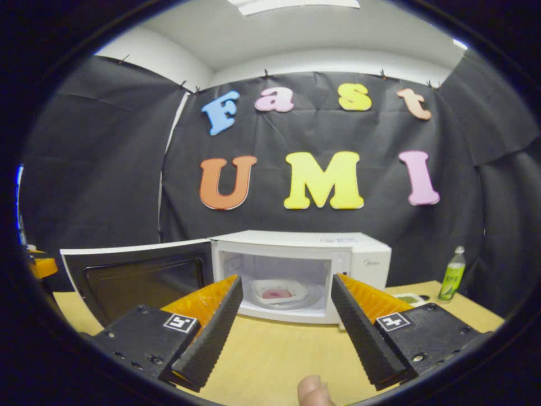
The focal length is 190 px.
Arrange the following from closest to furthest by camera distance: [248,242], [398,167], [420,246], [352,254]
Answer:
[352,254] → [248,242] → [420,246] → [398,167]

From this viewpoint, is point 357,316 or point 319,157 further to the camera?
point 319,157

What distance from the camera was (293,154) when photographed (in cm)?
82.5

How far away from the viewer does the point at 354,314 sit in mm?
79

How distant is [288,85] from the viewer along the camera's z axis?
2.902 ft

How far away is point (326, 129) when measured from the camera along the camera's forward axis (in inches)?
31.91

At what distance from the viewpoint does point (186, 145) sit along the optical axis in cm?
97.4

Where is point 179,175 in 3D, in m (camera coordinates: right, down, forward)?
(-0.528, -0.184, 0.943)

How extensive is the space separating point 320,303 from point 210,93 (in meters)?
1.458

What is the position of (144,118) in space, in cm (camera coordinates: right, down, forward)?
(-78.4, -58.9, 79.0)

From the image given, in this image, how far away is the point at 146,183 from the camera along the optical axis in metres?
0.839

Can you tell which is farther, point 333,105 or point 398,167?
point 333,105

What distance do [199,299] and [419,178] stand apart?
3.016 feet

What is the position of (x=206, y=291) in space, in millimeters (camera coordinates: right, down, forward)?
(-48, 73, 112)

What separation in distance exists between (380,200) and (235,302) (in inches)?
29.87

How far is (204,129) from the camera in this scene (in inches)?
37.83

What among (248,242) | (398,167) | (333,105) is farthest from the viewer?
(333,105)

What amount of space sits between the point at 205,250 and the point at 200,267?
0.168 ft

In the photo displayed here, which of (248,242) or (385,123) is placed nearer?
(248,242)

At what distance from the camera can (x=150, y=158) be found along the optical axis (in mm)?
852

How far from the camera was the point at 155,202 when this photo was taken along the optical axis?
91.1 centimetres

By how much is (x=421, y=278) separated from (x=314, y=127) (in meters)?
0.999

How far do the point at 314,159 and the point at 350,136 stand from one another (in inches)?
9.24
